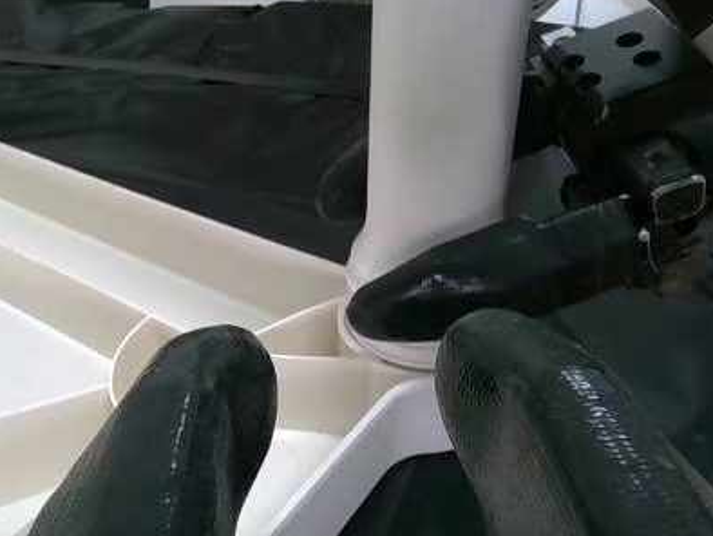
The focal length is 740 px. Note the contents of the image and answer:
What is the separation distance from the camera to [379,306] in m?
0.202

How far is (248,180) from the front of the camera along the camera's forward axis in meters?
0.363

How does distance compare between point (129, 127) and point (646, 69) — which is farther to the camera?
point (129, 127)

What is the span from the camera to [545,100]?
207mm

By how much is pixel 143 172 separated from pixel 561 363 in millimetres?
325

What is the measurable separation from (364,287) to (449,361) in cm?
11.1

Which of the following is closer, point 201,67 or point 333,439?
point 333,439

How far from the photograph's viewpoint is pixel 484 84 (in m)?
0.183

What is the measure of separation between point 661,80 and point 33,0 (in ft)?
1.743

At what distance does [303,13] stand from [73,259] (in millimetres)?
307

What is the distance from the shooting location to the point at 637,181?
0.176 metres

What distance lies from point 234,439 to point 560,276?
120 mm

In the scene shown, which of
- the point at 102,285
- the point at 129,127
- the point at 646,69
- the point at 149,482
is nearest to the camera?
the point at 149,482

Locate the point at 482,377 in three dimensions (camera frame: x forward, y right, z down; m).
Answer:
(0.087, 0.015, 0.013)

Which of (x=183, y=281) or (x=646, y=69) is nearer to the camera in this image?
(x=646, y=69)

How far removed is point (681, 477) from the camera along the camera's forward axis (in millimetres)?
63

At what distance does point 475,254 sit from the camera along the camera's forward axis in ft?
0.612

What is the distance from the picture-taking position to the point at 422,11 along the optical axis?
0.177 metres

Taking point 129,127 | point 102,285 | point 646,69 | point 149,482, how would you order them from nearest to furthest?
point 149,482, point 646,69, point 102,285, point 129,127

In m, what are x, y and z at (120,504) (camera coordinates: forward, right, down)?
(0.059, -0.020, 0.020)

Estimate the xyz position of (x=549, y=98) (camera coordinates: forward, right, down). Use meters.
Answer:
(0.206, 0.052, -0.046)

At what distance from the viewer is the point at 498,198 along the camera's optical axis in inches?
8.03
